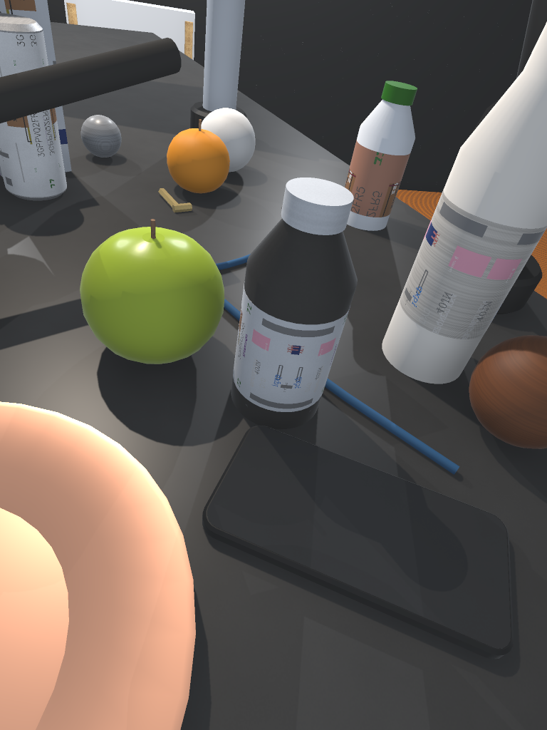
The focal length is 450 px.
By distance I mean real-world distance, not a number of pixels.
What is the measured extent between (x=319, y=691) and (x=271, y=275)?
167mm

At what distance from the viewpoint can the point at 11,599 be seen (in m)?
0.174

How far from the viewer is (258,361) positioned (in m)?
0.233

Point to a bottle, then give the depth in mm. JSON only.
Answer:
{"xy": [381, 157], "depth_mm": 434}

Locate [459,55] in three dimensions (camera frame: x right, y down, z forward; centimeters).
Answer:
(105.8, -175.3, 257.2)

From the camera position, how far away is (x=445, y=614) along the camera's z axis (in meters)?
0.190

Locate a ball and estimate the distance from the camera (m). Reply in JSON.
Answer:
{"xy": [232, 135], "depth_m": 0.497}

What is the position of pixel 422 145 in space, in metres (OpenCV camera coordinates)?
(0.945, -1.394, 2.884)

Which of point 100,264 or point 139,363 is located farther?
point 139,363

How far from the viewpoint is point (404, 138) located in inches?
16.74

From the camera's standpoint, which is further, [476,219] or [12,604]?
[476,219]

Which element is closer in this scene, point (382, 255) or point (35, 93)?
point (35, 93)

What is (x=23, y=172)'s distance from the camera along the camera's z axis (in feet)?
1.311

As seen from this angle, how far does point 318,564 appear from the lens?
197mm

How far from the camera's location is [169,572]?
0.177m

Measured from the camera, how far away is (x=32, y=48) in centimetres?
35.0

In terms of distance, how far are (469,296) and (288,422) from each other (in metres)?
0.129

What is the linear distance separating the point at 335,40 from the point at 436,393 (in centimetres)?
271.1

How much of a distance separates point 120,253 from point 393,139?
30.7cm
